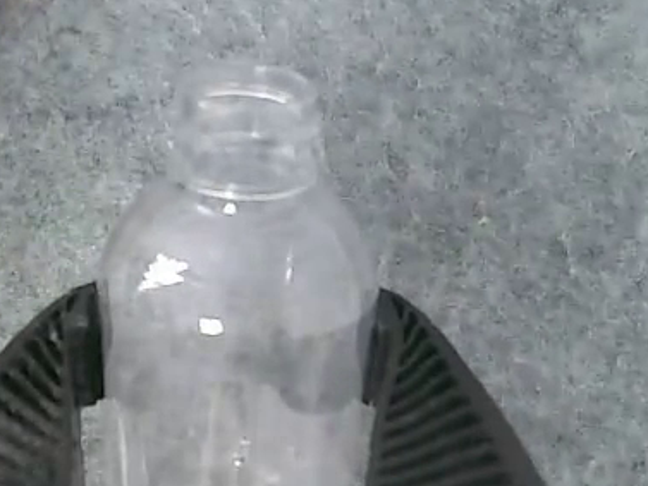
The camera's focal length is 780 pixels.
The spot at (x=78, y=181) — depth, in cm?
It's 21.8cm away.
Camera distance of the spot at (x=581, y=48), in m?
That's 0.243m.
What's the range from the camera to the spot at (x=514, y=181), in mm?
Roughly 236mm.
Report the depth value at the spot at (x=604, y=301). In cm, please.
It's roughly 23.8cm from the lens.
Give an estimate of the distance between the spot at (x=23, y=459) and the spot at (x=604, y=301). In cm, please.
Roughly 18.5cm in a straight line.
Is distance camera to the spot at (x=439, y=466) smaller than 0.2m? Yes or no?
yes
